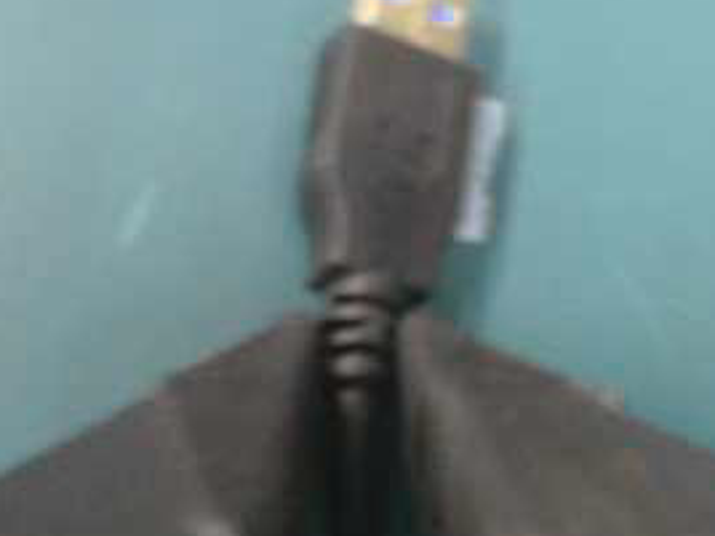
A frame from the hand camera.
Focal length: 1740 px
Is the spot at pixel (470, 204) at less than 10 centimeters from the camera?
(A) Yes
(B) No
B
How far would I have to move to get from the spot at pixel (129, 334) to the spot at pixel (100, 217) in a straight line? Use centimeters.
1.2 centimeters
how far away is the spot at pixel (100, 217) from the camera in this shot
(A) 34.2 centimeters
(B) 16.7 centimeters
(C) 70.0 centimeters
B
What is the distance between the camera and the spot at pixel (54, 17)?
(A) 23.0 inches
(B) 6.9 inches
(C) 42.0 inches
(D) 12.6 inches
B
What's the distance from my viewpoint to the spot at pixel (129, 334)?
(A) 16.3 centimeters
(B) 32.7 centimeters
A
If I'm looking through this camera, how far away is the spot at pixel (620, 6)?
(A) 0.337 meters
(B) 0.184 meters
B
